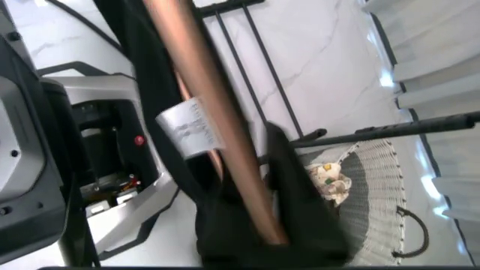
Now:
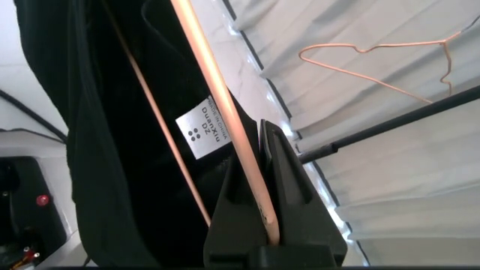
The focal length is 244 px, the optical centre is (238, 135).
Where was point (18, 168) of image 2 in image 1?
[119, 109]
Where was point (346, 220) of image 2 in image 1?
[445, 194]
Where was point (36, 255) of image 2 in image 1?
[138, 182]
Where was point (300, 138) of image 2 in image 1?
[403, 91]
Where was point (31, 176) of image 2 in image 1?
[129, 117]
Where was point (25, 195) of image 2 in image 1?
[126, 134]
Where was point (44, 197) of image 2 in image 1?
[140, 138]
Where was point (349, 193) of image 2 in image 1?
[459, 165]
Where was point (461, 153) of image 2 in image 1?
out of view
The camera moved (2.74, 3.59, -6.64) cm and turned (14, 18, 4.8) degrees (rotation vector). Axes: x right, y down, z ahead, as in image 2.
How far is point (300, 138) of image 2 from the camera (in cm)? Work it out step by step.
In image 1: (403, 91)
Lens distortion: small
With the camera's turn undone = (403, 91) rotated by (-14, -18, -4.8) degrees = (305, 145)
Disparity in y = 145 − 138 = 7 px, too small to triangulate
Depth by eye ≈ 161.9 cm
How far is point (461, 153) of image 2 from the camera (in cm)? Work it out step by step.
In image 1: out of view, so can't triangulate
Depth by eye ≈ 106.1 cm
